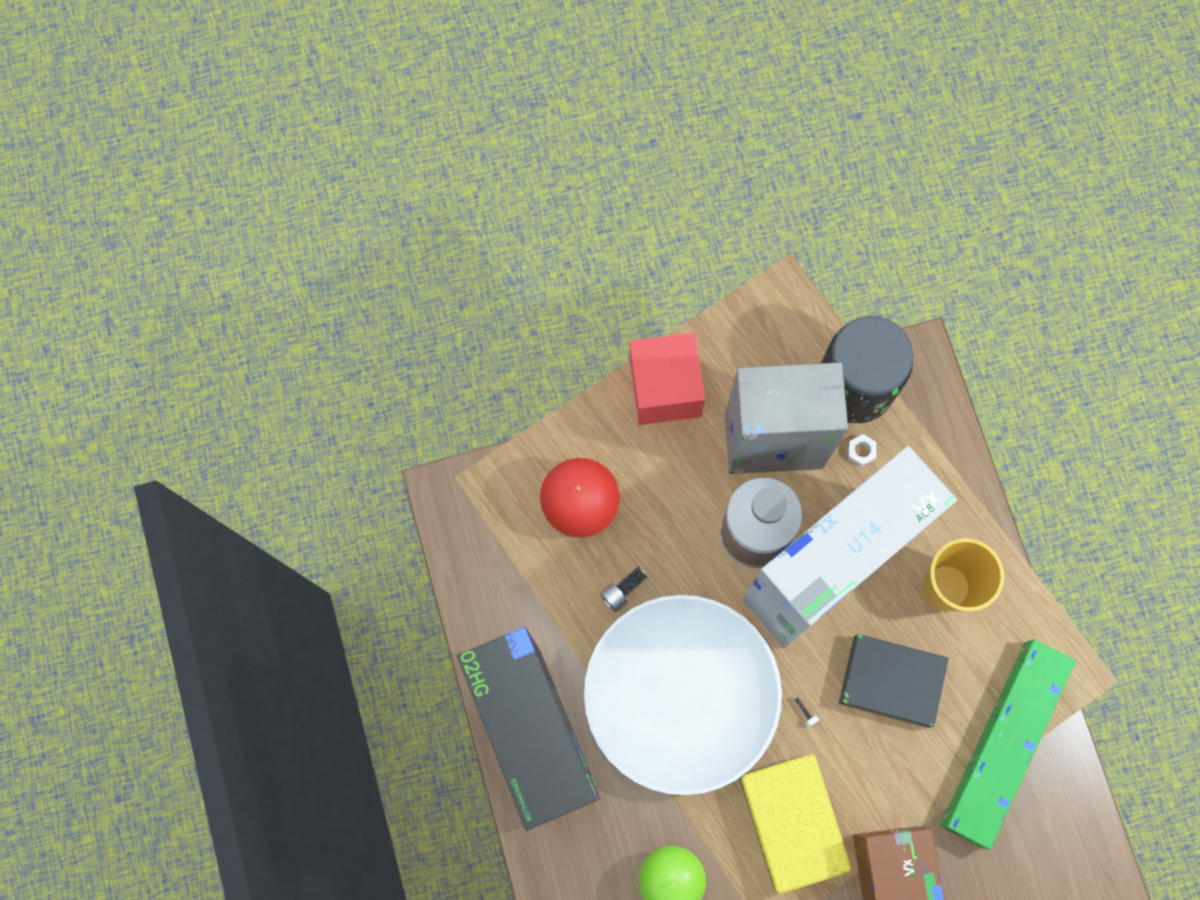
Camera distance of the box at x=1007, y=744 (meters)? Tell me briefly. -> The box at x=1007, y=744 is at a depth of 1.35 meters.
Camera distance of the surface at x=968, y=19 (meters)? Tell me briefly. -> The surface at x=968, y=19 is at a depth of 2.22 meters.
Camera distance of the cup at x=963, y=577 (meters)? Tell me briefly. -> The cup at x=963, y=577 is at a depth of 1.42 meters.
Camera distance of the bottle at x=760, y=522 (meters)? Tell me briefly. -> The bottle at x=760, y=522 is at a depth of 1.30 meters.
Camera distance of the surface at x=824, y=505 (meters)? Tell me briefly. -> The surface at x=824, y=505 is at a depth of 1.44 meters.
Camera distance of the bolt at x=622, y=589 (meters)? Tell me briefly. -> The bolt at x=622, y=589 is at a depth of 1.40 meters.
